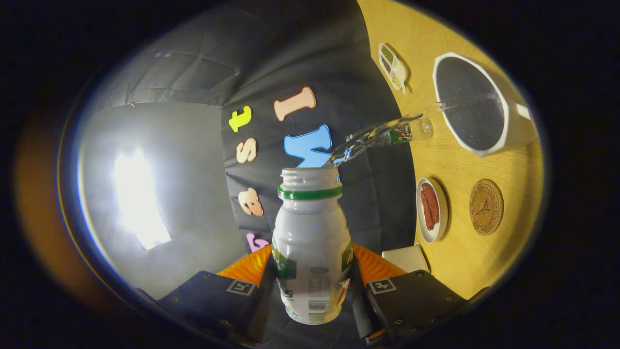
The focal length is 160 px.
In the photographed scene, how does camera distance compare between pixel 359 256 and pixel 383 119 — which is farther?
pixel 383 119

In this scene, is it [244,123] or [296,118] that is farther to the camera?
[244,123]

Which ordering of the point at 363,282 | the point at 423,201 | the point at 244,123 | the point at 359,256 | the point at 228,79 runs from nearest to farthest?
the point at 363,282, the point at 359,256, the point at 423,201, the point at 228,79, the point at 244,123

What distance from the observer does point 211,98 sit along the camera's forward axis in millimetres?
857

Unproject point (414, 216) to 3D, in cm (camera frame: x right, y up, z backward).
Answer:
(45.0, -18.6, -59.1)

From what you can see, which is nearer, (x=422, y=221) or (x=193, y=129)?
(x=422, y=221)

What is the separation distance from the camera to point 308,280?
0.282 feet

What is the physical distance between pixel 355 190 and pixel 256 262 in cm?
65.6

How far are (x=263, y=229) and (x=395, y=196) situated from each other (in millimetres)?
883

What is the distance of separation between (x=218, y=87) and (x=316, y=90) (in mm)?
703

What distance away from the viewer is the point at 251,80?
78.6cm

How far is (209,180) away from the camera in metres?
1.200

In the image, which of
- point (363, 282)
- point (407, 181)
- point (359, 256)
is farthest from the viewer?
point (407, 181)

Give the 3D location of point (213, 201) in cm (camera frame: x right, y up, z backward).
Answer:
(-92.7, -22.1, -125.0)

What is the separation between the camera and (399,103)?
44.6cm

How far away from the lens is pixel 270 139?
915mm

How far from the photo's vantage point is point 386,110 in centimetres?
60.0

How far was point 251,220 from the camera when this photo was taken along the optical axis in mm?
1097

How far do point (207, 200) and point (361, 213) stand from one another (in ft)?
4.212

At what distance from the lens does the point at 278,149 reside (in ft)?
2.935

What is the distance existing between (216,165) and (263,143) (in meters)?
0.650

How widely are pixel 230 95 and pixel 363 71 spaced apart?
3.059 feet

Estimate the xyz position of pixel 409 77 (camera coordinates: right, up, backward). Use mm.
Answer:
(234, 291, -253)
